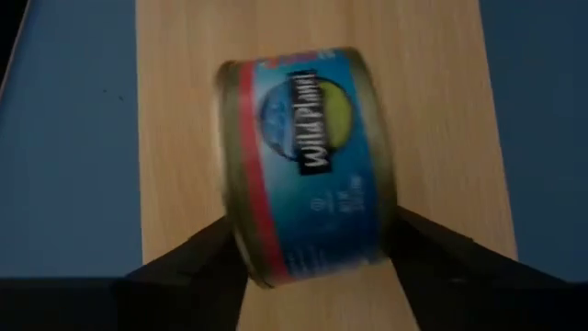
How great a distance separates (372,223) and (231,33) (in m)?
0.152

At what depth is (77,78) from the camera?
0.256 m

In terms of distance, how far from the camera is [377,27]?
0.521 feet

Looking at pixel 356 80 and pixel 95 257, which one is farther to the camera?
pixel 95 257

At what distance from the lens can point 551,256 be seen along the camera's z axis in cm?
17.3

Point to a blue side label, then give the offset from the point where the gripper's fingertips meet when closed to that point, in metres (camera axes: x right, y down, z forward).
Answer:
(308, 157), offset (-0.007, -0.022, -0.038)

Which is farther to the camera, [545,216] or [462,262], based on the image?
[545,216]

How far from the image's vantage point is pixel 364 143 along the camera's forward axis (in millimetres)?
73

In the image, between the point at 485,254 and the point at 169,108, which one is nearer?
the point at 485,254

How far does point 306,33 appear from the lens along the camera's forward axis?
0.167 meters

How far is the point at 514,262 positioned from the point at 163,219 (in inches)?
6.59

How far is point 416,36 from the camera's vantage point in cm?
15.4

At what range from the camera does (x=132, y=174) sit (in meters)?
0.235

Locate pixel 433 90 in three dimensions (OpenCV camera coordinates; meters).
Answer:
(0.069, -0.039, 0.149)

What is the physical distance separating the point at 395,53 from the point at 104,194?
0.238 meters

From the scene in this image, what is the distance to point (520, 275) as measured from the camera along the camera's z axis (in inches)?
2.34

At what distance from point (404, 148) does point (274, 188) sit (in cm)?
9.9

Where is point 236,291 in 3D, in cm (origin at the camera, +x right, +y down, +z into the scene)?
(-1.7, 3.5, 8.5)
